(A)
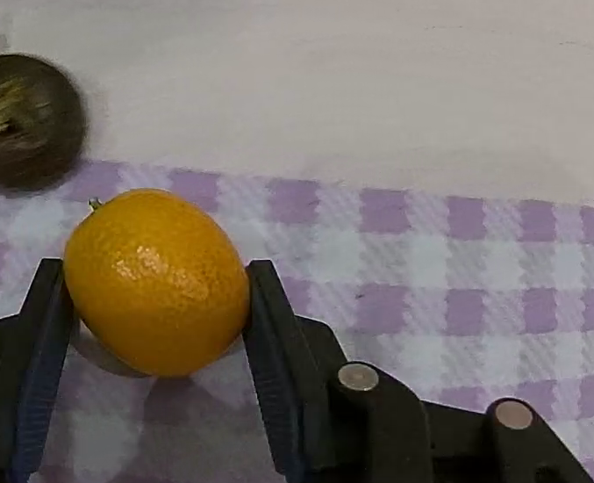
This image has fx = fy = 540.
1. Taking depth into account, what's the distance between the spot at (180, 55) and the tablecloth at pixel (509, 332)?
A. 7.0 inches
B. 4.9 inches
B. 4.9 inches
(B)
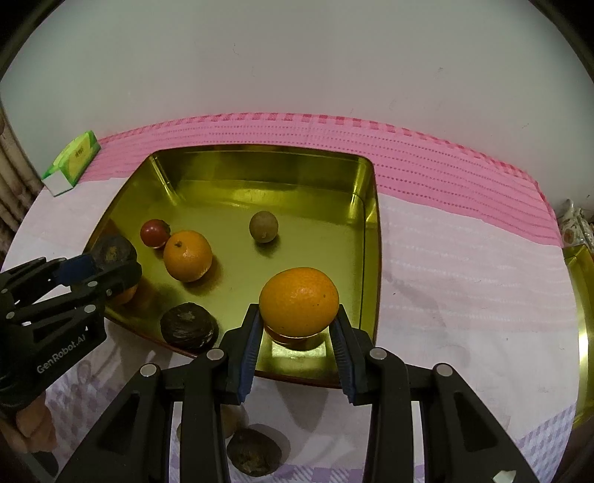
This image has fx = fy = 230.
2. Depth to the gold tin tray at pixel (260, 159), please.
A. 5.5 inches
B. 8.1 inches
B. 8.1 inches
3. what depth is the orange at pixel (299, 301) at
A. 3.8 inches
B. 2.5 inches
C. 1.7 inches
A. 3.8 inches
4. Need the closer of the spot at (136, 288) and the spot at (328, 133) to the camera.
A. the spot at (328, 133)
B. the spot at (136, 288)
B. the spot at (136, 288)
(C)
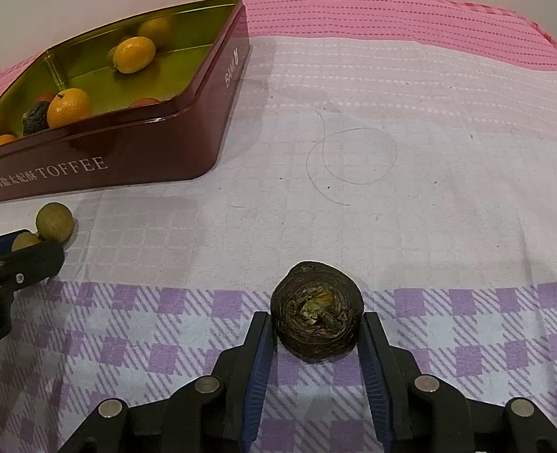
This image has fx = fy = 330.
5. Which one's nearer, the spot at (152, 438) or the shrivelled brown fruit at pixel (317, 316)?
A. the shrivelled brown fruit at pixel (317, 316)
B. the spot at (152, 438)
B. the spot at (152, 438)
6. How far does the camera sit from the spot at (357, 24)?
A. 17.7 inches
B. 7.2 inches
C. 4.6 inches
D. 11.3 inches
D. 11.3 inches
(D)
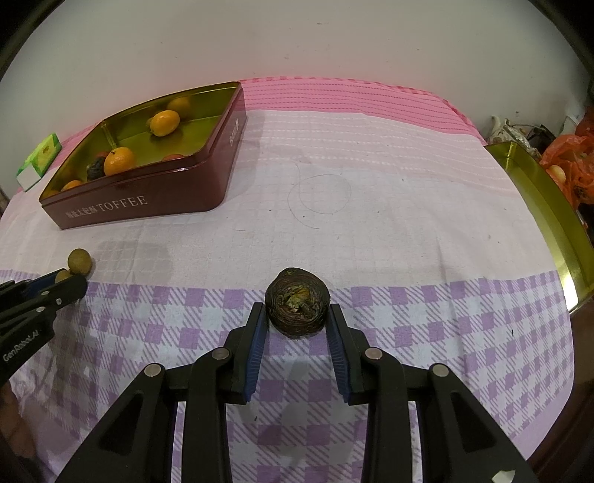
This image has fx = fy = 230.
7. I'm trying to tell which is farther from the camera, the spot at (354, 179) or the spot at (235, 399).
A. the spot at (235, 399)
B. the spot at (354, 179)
B. the spot at (354, 179)
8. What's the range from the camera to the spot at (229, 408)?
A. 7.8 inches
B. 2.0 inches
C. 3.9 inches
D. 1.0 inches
C. 3.9 inches
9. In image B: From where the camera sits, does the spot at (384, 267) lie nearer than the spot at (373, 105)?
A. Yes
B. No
A. Yes
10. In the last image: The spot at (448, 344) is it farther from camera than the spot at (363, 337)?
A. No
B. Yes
B. Yes
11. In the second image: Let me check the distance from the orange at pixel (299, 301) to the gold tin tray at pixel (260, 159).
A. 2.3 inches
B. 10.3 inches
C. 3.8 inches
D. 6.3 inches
D. 6.3 inches
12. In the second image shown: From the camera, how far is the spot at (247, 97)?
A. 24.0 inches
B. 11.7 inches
B. 11.7 inches
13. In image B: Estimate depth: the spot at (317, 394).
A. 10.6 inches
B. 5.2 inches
B. 5.2 inches
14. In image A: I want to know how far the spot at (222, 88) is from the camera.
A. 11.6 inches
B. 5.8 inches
B. 5.8 inches
